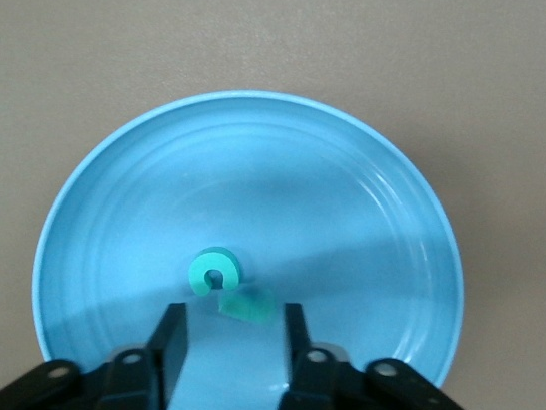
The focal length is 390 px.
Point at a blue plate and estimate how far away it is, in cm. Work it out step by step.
Position in the image: (334, 226)
Opposite edges: (36, 255), (457, 248)
Apparent size = √((457 - 36)² + (255 - 248)²) = 421 px
Real size ≈ 18.6 cm
Depth = focal length · real size / apparent size = 390 · 18.6 / 421 = 17.2 cm
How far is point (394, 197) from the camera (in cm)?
18.0
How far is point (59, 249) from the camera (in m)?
0.178
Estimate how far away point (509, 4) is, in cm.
18.1
